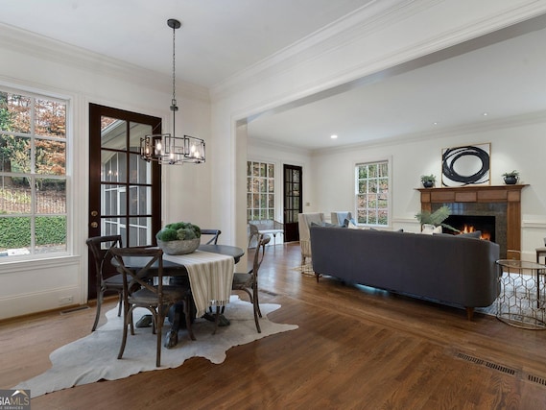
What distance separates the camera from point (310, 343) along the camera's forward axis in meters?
2.50

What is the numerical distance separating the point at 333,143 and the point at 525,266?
5981 mm

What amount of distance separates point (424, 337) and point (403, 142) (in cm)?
591

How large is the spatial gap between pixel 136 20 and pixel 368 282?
3.85 metres

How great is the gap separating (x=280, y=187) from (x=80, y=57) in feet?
19.1

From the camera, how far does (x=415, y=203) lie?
7232 millimetres

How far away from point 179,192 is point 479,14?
3722 millimetres

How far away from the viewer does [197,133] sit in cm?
443

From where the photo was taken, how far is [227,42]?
319 cm

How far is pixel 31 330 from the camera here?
9.05 feet

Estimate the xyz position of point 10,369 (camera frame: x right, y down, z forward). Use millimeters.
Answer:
(-1844, 1152, 2106)

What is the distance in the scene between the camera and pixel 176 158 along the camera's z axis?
291cm

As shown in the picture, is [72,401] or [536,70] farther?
[536,70]

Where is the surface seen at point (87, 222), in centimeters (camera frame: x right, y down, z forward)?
(-216, 20, 350)

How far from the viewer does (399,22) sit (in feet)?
8.29

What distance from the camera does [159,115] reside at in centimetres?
409

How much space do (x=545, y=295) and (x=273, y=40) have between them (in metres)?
3.78

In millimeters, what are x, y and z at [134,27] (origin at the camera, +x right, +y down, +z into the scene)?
(-1352, -1740, 2926)

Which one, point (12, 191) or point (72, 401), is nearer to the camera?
point (72, 401)

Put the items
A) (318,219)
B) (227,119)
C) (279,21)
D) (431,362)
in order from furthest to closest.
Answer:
(318,219) > (227,119) > (279,21) > (431,362)

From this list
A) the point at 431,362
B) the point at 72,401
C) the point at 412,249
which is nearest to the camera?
the point at 72,401

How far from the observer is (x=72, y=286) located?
340 cm

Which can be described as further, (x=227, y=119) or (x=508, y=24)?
(x=227, y=119)
